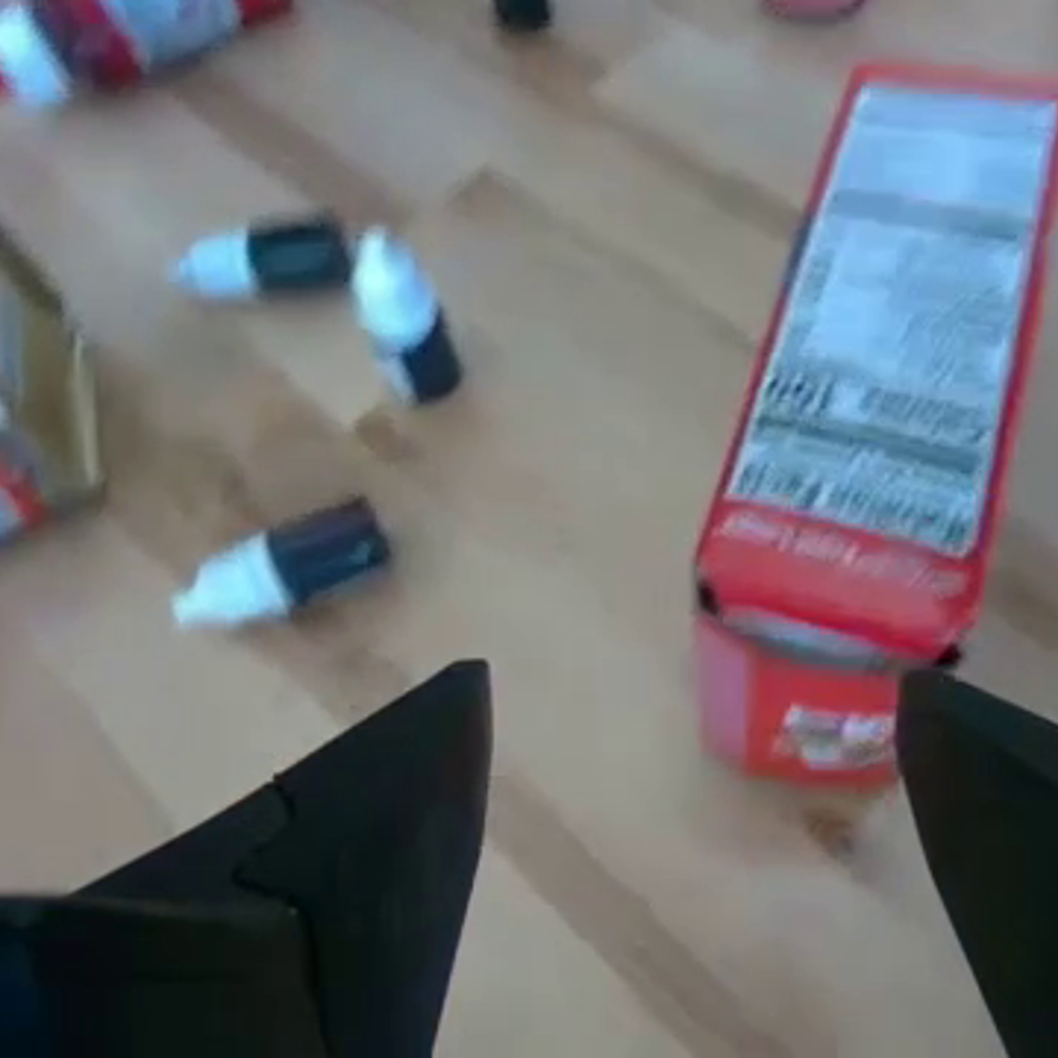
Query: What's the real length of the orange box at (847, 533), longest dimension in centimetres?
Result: 13.9cm
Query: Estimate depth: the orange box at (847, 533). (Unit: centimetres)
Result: 13.7cm
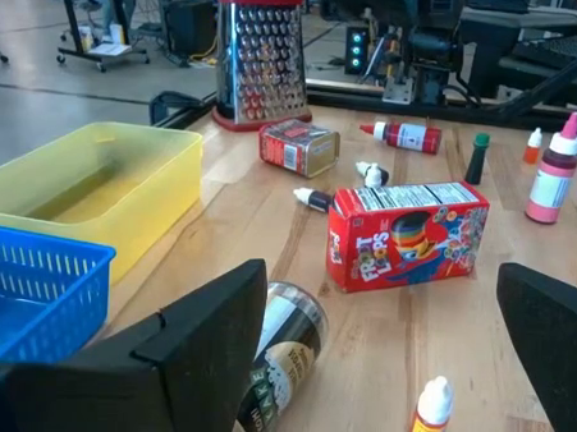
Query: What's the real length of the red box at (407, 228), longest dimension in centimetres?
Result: 11.9cm
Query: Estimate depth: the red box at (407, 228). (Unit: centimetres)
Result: 29.7cm
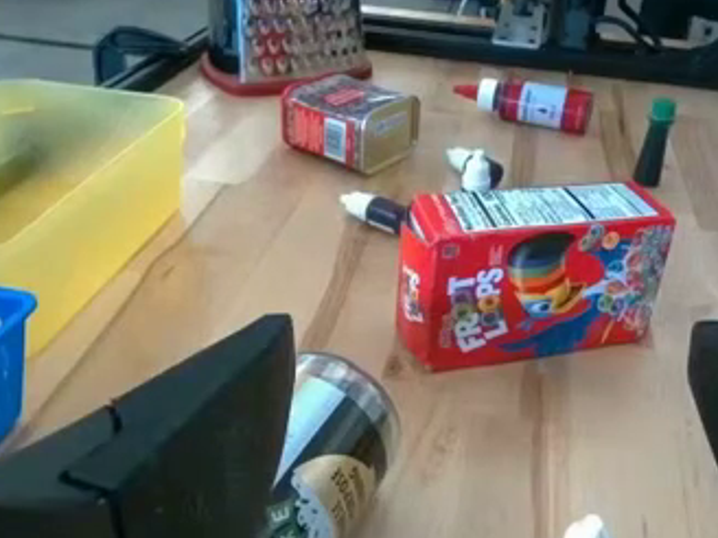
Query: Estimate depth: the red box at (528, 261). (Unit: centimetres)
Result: 29.6cm
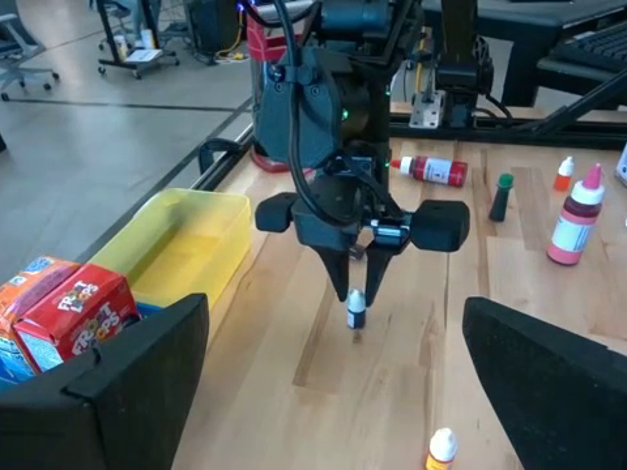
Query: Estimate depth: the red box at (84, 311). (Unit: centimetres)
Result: 30.4cm
